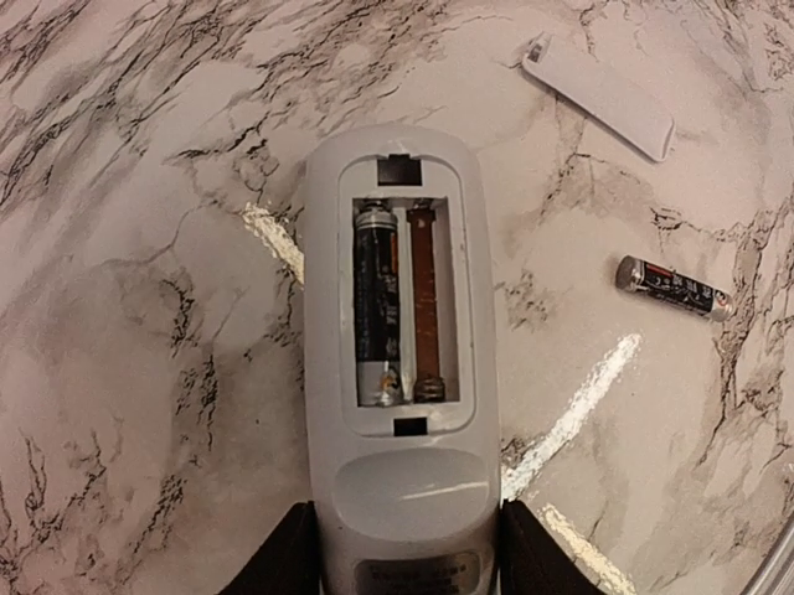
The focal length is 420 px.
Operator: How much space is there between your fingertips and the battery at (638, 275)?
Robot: 3.5 inches.
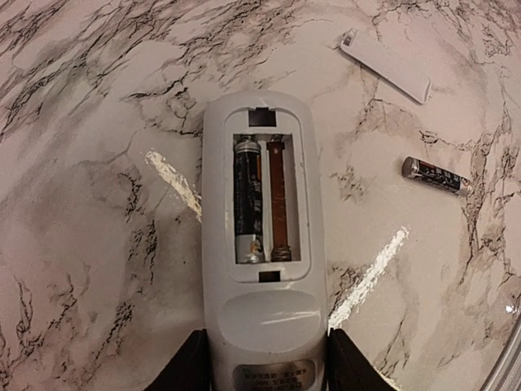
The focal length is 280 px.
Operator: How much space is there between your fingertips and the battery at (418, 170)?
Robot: 4.0 inches.
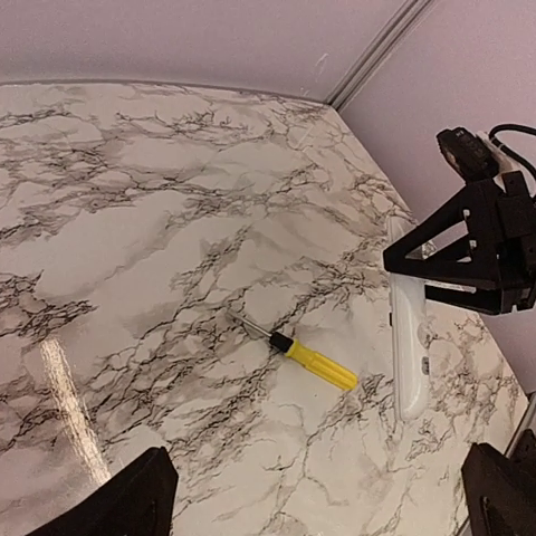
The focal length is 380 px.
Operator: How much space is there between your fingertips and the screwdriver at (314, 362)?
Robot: 10.3 inches.
